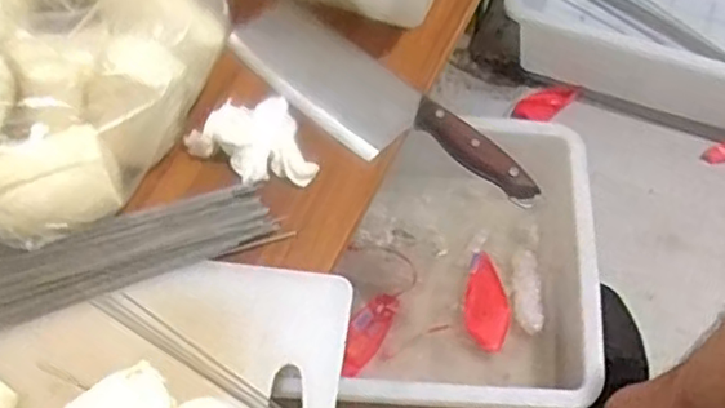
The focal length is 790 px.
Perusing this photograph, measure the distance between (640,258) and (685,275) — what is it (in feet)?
0.179

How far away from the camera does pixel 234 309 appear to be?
550 millimetres

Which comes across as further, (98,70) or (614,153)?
(614,153)

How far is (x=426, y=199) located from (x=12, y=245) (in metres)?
0.458

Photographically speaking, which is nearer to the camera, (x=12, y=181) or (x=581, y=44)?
(x=12, y=181)

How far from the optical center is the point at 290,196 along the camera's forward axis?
61.2cm

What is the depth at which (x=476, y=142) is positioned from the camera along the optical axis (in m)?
0.625

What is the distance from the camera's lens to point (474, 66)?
3.383 feet

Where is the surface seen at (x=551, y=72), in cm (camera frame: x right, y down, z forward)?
(24.5, -17.0, 101.2)

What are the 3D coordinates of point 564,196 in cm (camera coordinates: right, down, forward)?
(22.3, -0.8, 85.8)

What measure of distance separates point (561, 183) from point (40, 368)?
556mm

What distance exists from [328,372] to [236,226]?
0.129 m

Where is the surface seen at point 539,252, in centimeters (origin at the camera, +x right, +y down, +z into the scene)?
(19.6, 5.4, 86.1)

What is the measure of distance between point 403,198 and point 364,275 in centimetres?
10.2

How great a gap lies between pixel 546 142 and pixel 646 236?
17.9 cm

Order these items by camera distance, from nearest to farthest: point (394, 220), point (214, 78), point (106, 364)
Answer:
point (106, 364)
point (214, 78)
point (394, 220)

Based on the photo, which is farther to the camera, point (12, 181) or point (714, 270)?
point (714, 270)

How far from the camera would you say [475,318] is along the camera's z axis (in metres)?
0.821

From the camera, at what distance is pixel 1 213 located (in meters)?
0.560

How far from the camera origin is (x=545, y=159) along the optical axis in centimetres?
85.7

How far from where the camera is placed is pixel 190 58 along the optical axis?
604 mm

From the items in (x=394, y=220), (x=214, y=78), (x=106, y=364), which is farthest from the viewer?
(x=394, y=220)

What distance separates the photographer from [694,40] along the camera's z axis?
3.446 feet
